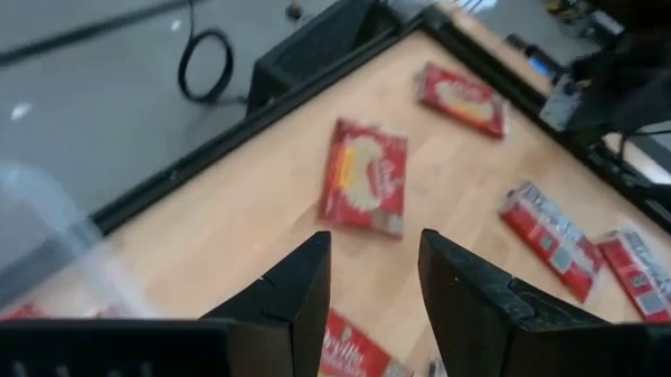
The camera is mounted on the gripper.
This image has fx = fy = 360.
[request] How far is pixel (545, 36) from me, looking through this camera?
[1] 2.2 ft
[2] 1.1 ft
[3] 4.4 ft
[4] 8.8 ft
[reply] [4] 8.8 ft
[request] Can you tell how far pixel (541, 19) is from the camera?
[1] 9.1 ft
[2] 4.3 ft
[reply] [1] 9.1 ft
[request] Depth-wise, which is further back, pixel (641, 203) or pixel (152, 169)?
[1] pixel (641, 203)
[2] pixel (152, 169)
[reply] [2] pixel (152, 169)
